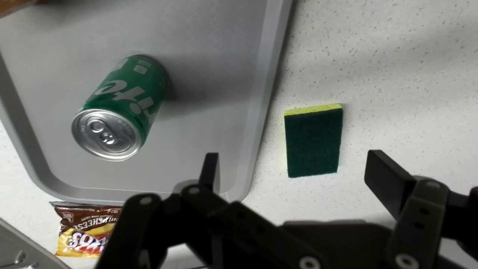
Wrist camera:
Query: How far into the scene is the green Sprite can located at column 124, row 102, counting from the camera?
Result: The depth is 217 mm.
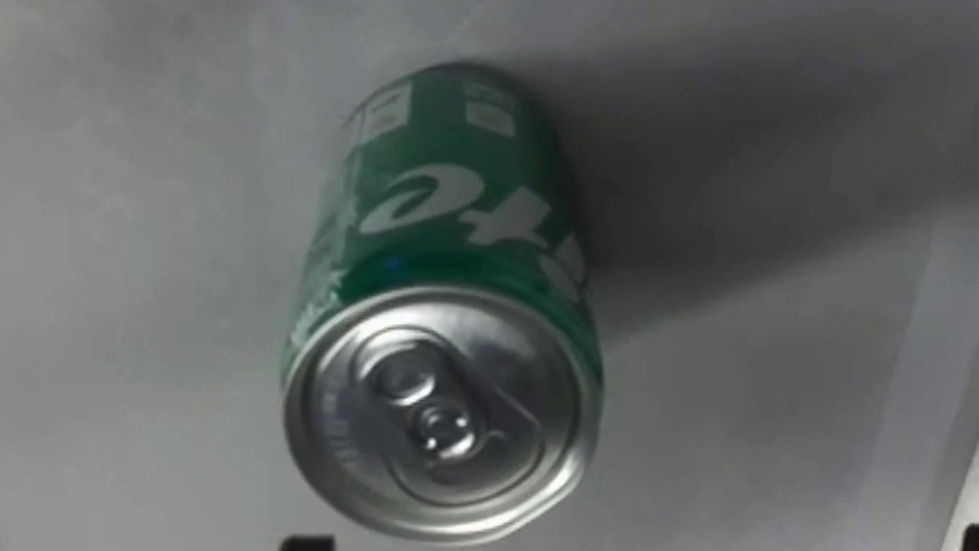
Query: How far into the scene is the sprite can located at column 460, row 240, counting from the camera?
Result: The depth is 191 mm.
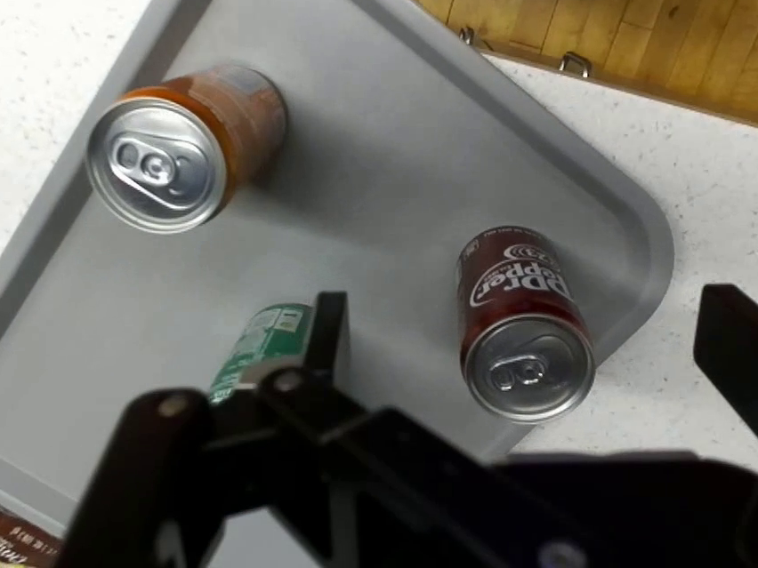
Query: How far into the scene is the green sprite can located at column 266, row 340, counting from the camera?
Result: The depth is 336 mm.
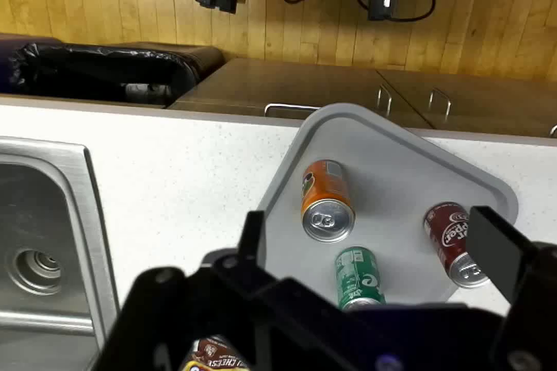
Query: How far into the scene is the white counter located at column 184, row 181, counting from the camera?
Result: The depth is 493 mm.
